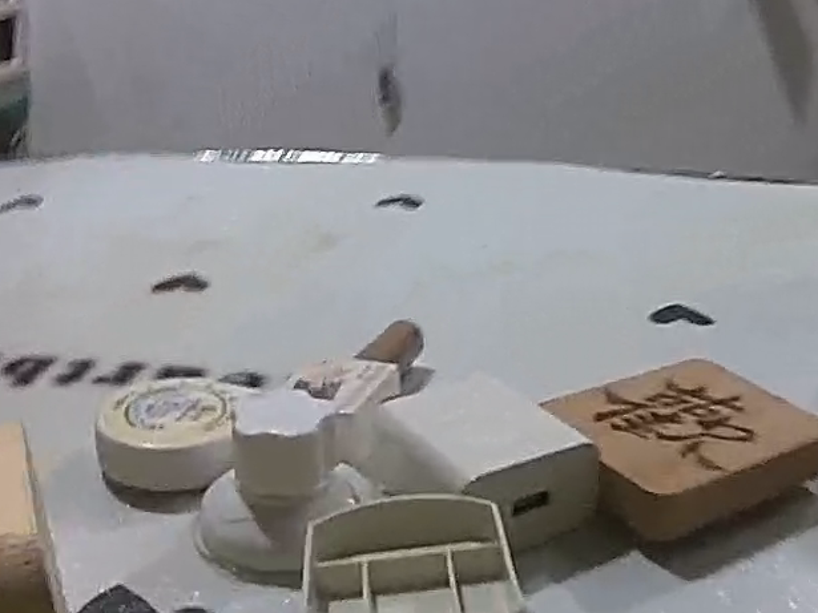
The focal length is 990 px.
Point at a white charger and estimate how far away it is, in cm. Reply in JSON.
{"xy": [494, 455], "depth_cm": 25.1}
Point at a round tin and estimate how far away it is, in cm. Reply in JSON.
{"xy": [168, 428], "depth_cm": 27.8}
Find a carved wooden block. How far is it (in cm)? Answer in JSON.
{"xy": [700, 442], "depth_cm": 27.5}
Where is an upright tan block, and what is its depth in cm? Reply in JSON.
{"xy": [1, 541], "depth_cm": 18.6}
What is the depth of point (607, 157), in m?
1.197
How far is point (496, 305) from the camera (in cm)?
42.0
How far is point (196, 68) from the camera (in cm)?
120.1
